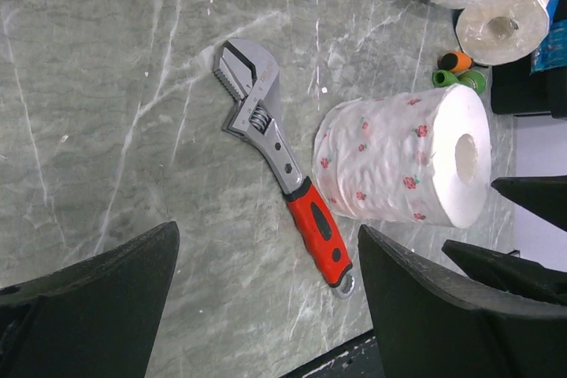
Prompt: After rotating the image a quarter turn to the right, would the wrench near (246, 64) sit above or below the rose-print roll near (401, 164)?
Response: above

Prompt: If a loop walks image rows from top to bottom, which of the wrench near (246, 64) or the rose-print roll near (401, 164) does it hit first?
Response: the wrench

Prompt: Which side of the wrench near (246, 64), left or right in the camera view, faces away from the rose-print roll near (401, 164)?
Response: left

